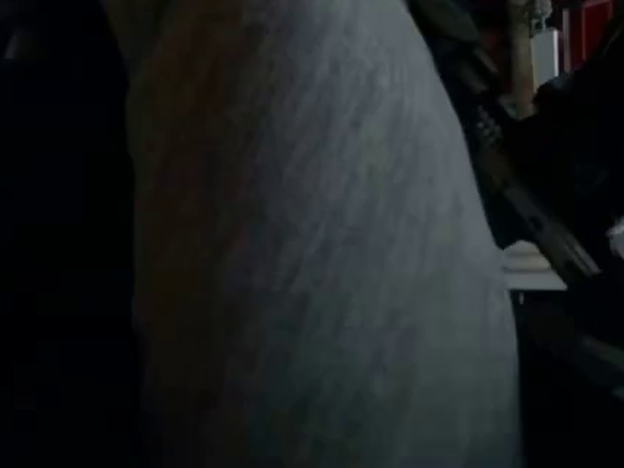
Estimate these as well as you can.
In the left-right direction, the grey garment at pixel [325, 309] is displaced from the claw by 0.006 m left.
